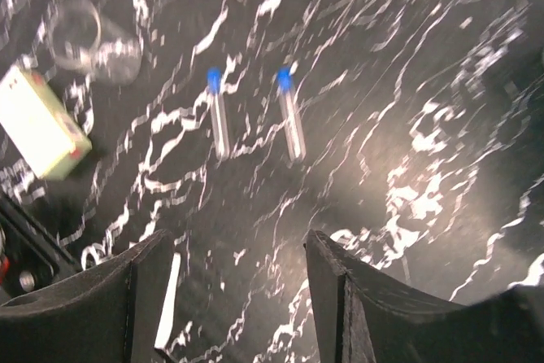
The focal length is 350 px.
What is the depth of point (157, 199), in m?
0.368
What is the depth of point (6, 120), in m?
0.379
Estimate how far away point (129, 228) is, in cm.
37.7
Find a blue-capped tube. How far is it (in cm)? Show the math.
Pixel: (287, 90)
Opposite edges: (282, 67), (299, 161)
Size in the image = √((299 − 282)² + (161 − 67)²) = 96 px
Actual size ≈ 8.8 cm
Distance = focal length × actual size ÷ size in the image = 350 × 8.8 ÷ 96 = 32.1 cm
